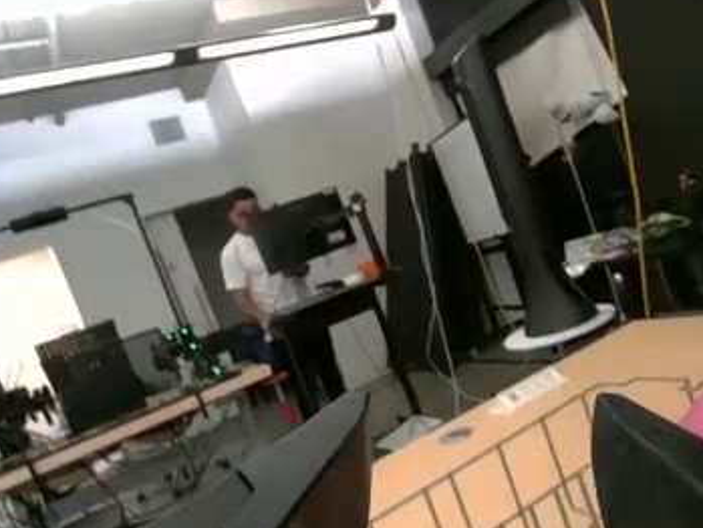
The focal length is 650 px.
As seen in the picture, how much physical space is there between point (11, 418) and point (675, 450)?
336.1cm

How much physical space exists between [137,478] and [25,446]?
1.734 feet

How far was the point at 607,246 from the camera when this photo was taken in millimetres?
2463

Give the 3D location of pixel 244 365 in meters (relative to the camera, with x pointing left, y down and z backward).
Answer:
(0.503, 0.493, -3.178)

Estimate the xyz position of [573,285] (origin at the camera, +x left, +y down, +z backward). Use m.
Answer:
(-0.743, 0.071, -2.115)

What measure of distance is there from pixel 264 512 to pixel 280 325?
3.160 meters

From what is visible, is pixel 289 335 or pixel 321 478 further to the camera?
pixel 289 335

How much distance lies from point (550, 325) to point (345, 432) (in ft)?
7.052

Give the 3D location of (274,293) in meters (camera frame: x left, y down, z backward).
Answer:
(0.373, 0.152, -3.332)

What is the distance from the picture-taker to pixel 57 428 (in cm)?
289.9

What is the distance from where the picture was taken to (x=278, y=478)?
0.240 ft

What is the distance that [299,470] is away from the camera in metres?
0.074

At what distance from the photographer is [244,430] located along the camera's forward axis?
11.701 feet

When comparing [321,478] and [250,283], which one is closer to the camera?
[321,478]

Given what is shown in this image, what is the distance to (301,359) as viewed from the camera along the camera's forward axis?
327.5cm

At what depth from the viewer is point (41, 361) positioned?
281.8 cm

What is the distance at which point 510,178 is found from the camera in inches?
82.79

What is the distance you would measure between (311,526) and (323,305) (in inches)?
122.29

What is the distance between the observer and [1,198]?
469.9 centimetres

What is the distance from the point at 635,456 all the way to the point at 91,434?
3024 millimetres
